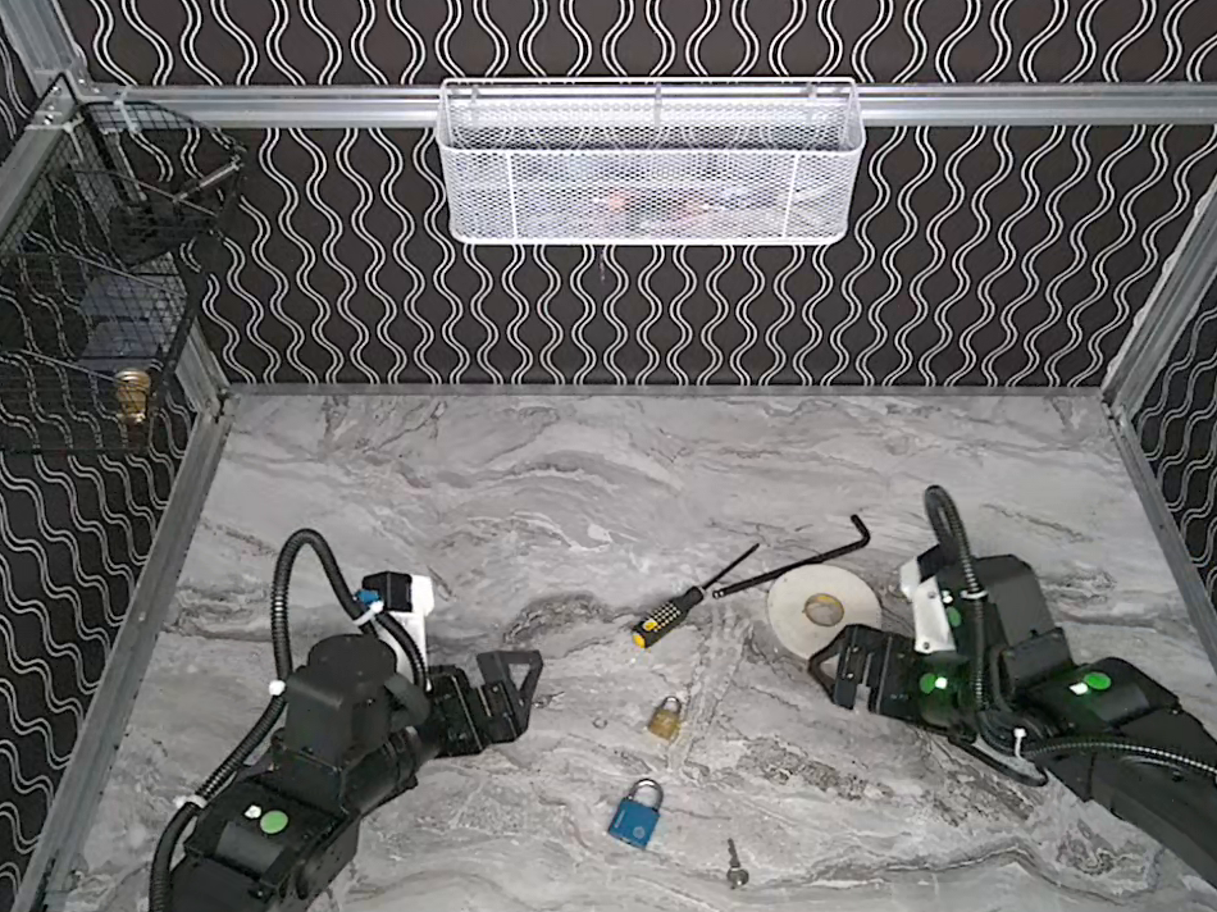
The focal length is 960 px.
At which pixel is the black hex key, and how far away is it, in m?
(856, 521), 1.097 m
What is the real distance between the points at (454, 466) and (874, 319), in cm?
54.9
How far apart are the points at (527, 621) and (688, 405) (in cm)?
36.8
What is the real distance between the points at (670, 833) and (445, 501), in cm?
45.9
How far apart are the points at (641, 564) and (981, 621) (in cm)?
46.7
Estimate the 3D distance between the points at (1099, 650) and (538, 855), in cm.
60.8
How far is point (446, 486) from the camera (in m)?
1.132
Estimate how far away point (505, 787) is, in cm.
90.3
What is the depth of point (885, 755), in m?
0.925
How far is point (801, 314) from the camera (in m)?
1.176
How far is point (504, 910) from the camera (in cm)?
83.5
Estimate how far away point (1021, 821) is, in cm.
88.1
